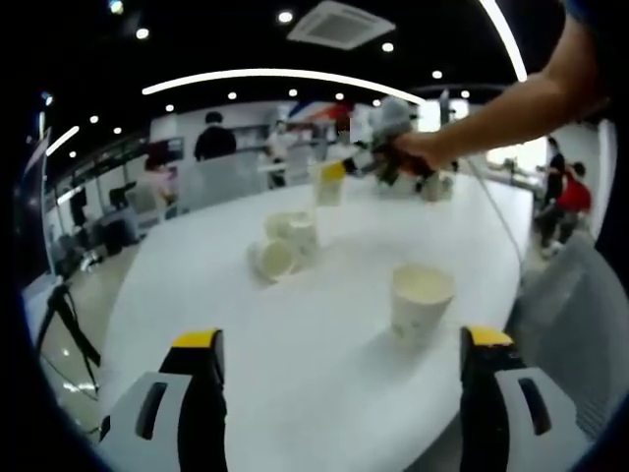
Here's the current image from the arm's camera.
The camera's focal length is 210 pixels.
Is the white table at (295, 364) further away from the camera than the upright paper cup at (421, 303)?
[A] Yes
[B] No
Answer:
A
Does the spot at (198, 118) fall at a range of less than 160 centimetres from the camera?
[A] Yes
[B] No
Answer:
B
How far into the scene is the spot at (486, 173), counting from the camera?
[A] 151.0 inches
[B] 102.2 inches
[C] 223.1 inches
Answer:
B
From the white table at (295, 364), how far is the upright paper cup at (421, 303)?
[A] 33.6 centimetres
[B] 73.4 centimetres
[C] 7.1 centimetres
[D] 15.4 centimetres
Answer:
D
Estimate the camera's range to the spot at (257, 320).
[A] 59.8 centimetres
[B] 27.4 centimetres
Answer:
B
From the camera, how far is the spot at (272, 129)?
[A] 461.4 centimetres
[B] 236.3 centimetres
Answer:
A
